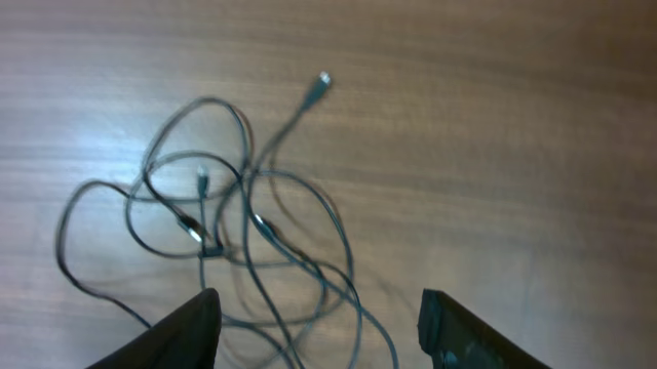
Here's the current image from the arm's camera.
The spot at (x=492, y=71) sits 33 centimeters from the camera.
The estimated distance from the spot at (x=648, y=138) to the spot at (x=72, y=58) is 58 centimeters.
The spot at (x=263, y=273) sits 32 centimeters from the camera.
